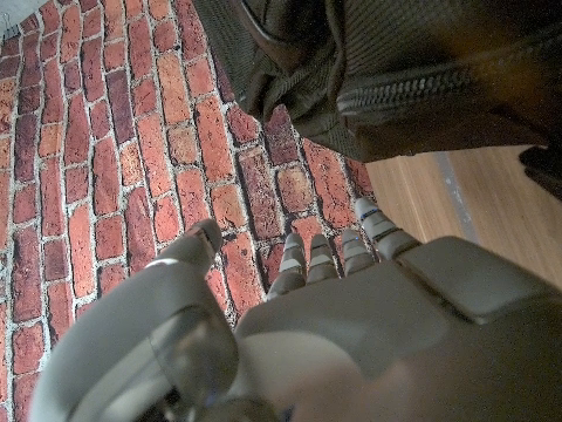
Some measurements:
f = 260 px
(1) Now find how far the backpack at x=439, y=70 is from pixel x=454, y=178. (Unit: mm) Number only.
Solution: 181
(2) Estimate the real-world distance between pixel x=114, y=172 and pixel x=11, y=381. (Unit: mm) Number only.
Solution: 432
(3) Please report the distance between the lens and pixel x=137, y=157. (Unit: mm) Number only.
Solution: 592
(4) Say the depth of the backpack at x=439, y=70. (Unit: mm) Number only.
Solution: 71
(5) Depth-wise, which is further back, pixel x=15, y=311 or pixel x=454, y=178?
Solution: pixel x=15, y=311
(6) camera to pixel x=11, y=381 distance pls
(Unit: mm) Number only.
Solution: 511
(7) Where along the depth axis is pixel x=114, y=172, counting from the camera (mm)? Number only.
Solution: 598
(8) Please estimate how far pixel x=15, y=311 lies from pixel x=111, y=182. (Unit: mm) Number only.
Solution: 314
